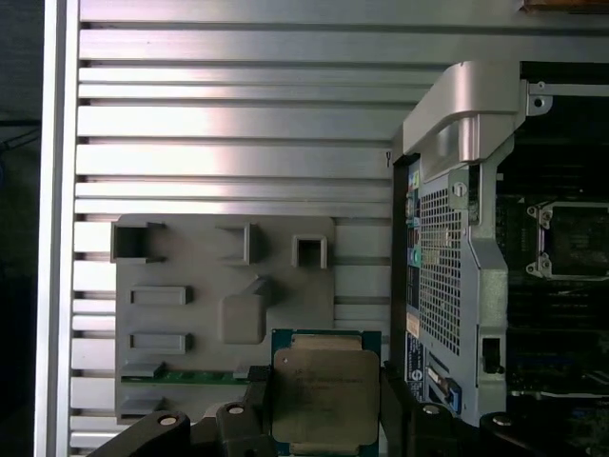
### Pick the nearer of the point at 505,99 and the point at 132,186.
That would be the point at 505,99.

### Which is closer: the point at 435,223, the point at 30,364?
Going with the point at 435,223.

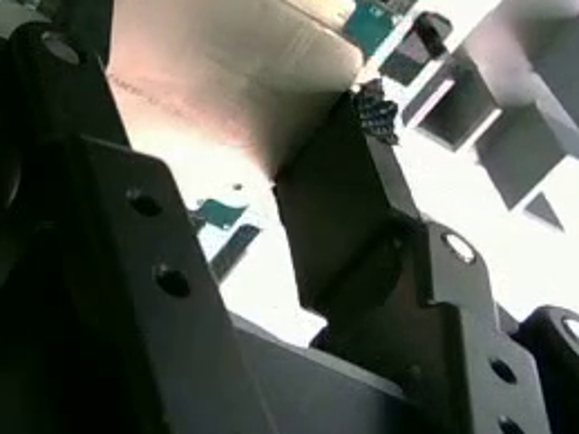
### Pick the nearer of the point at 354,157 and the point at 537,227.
That would be the point at 354,157.

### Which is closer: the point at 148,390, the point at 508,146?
Going with the point at 148,390.

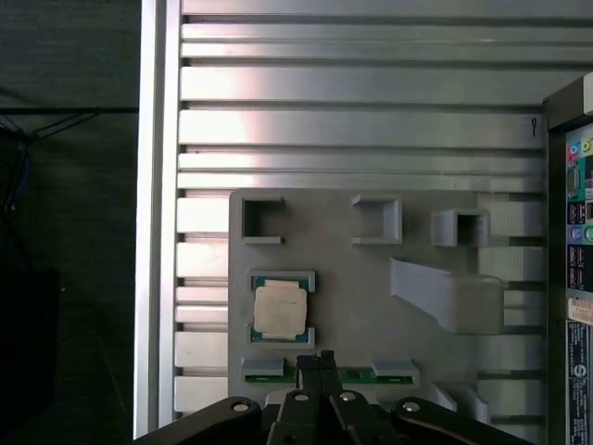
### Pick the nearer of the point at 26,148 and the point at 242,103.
That would be the point at 242,103.

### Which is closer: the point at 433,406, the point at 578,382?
Going with the point at 433,406.

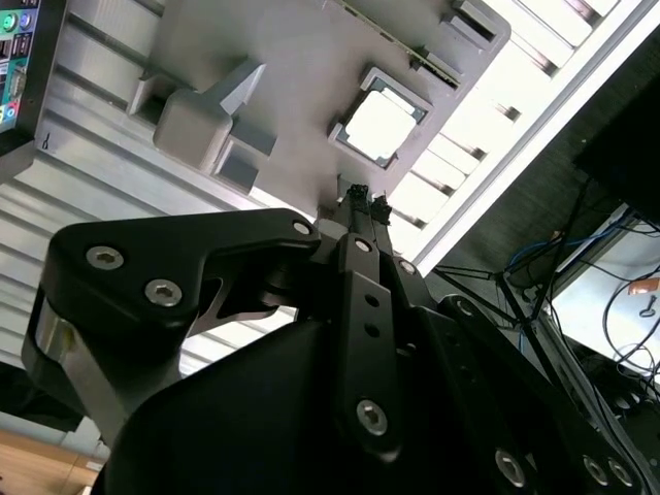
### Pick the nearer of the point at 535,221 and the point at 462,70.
That would be the point at 462,70.

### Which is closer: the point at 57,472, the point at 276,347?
Going with the point at 276,347.

